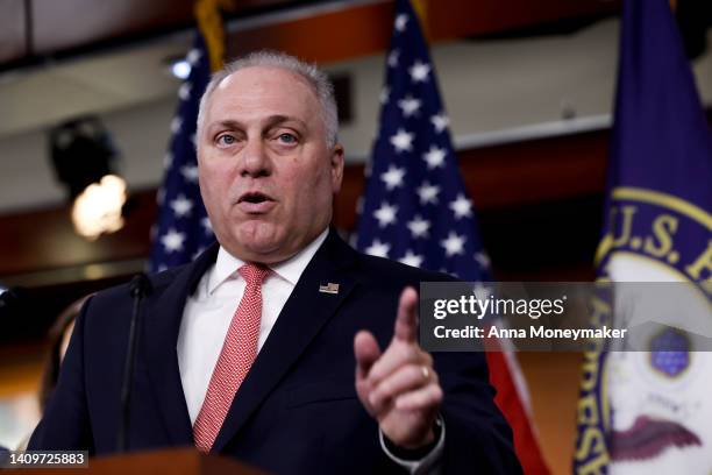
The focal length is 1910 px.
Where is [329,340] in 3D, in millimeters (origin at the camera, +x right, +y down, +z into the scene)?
(-43, 168, 3125)

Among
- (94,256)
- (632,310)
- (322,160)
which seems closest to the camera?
(322,160)

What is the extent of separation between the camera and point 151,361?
3.14 metres

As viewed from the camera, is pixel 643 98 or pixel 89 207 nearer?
pixel 89 207

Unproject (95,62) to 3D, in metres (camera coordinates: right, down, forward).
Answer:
(-1.11, -0.75, 8.15)

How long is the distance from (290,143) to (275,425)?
0.75m

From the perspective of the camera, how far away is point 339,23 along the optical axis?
23.8 ft

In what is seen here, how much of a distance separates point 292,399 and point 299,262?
0.55m

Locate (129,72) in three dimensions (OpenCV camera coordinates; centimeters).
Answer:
(-103, -75, 873)

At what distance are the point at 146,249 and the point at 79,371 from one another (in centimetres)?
812

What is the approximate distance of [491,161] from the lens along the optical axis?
30.8 ft

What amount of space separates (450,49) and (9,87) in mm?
2353

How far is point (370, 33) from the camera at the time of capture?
7500 mm

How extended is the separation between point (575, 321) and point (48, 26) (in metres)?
3.88

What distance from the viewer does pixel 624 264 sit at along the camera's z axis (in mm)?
5543

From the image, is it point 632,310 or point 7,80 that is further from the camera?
point 7,80

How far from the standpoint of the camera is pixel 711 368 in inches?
206

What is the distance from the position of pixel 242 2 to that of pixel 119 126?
426 cm

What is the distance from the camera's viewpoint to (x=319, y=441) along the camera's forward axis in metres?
2.86

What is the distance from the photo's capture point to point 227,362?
3.12 metres

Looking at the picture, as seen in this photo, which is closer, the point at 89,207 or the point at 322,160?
the point at 322,160

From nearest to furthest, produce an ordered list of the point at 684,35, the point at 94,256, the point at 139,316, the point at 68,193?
1. the point at 139,316
2. the point at 684,35
3. the point at 68,193
4. the point at 94,256

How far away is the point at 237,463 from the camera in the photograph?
2.09 metres
